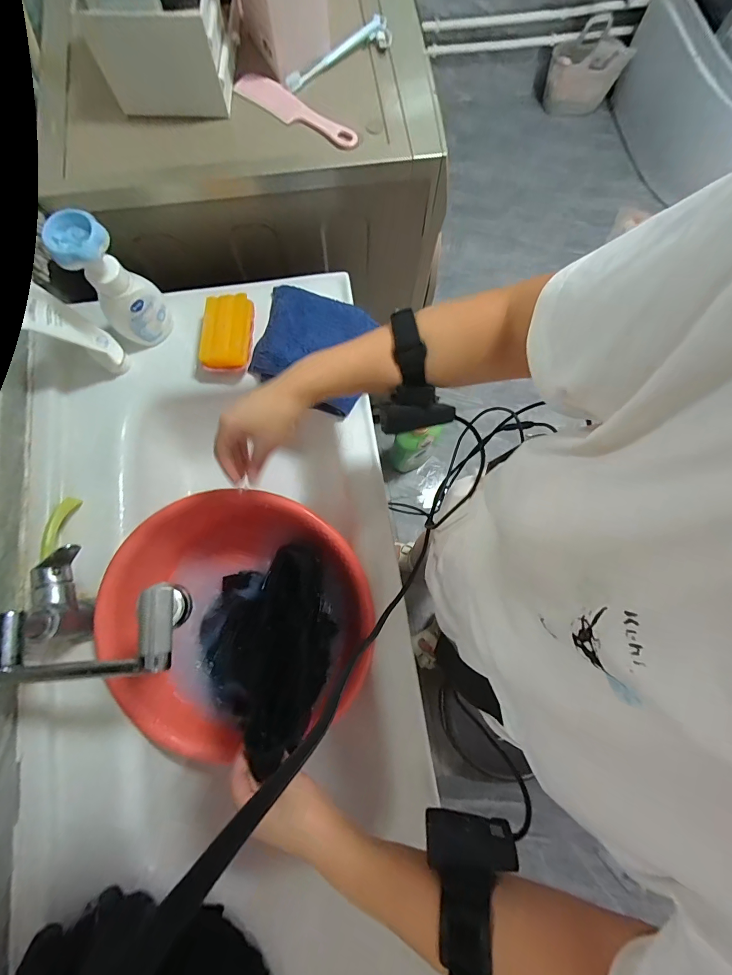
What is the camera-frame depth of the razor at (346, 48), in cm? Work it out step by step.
Edges: (292, 93), (387, 25)
Real size across the view: about 18.0 cm
Apparent size = sqrt((387 - 292)^2 + (93 - 25)^2) = 117 px
Focal length: about 390 px
Distance = focal length * real size / apparent size = 390 * 18.0 / 117 = 60.0 cm
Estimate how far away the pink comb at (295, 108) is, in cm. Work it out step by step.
Edges: (239, 78), (354, 148)
Real size across the view: about 20.3 cm
Apparent size = sqrt((354 - 239)^2 + (148 - 78)^2) = 135 px
Distance = focal length * real size / apparent size = 390 * 20.3 / 135 = 58.6 cm
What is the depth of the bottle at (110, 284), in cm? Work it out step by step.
Edges: (52, 213), (163, 341)
Real size across the view: about 23.9 cm
Apparent size = sqrt((163 - 52)^2 + (341 - 213)^2) = 169 px
Distance = focal length * real size / apparent size = 390 * 23.9 / 169 = 55.2 cm
